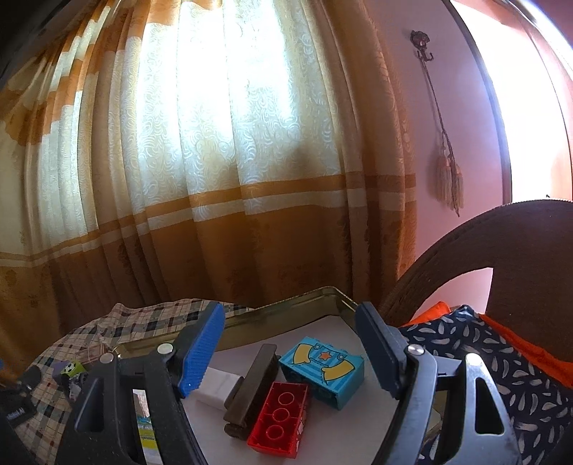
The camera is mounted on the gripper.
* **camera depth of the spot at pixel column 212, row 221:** 49.3 centimeters
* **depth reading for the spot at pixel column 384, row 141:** 34.3 centimeters
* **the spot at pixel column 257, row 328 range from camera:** 23.9 centimeters
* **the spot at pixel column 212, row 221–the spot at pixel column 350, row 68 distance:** 46.0 centimeters
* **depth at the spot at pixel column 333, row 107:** 35.0 centimeters
